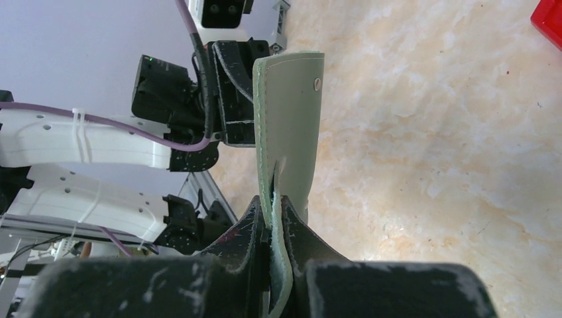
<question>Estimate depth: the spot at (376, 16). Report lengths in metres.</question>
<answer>Maybe 0.455 metres.</answer>
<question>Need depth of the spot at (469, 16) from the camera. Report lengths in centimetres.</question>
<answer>Its depth is about 33.9 centimetres.</answer>
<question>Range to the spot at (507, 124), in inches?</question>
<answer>Estimated at 10.9 inches.</answer>
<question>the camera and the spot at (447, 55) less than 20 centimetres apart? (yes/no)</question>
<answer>No</answer>
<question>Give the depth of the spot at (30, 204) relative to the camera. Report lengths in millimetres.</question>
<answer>Around 372 millimetres.</answer>
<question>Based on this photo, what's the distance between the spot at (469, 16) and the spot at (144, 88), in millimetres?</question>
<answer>Estimated: 388 millimetres.</answer>
